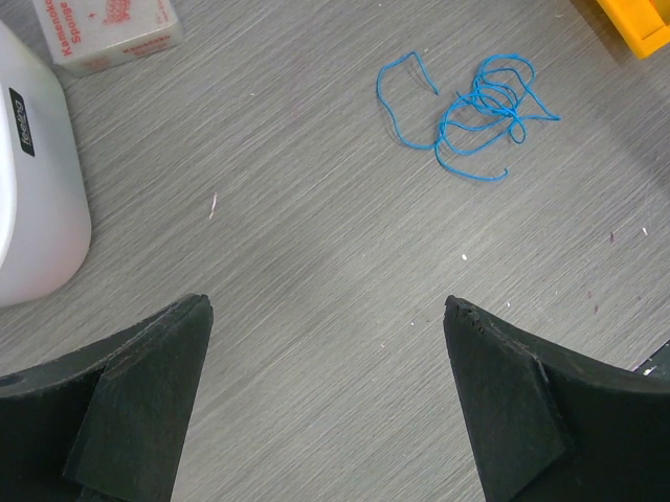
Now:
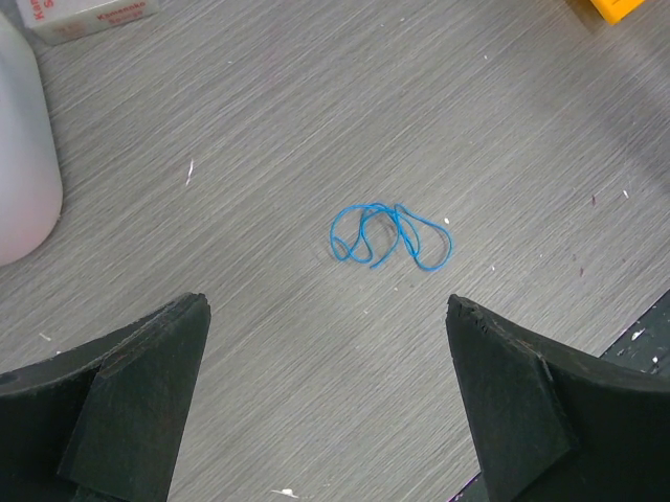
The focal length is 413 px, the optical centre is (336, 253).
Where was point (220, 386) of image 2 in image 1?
[242, 414]
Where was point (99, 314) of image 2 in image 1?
hidden
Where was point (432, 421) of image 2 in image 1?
[444, 452]
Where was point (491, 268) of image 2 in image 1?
[506, 304]
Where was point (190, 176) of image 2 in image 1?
[213, 209]
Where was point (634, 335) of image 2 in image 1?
[646, 372]
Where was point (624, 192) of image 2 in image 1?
[643, 230]
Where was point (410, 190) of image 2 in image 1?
[429, 226]
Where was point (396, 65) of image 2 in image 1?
[418, 98]
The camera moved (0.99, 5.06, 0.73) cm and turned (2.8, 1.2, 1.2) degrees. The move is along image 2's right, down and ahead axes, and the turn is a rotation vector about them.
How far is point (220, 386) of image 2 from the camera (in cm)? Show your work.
Match in image 1: (242, 414)
Lens distortion: small
Without the rotation = (242, 414) rotated by (-2.8, -1.2, -1.2) degrees = (234, 441)
Shift in y = 441 - 386 = 55 px
Pixels from centre = 441 - 253 = 188 px
Depth = (focal length * move down - pixels from centre * move ahead) / shift = (413 * 5.06 - 188 * 0.73) / 55 = (2089.78 - 137.24) / 55 = 1952.54 / 55 = 35.5 cm
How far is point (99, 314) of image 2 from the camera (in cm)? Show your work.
Match in image 1: hidden, so can't triangulate
Depth ~ 35.1 cm
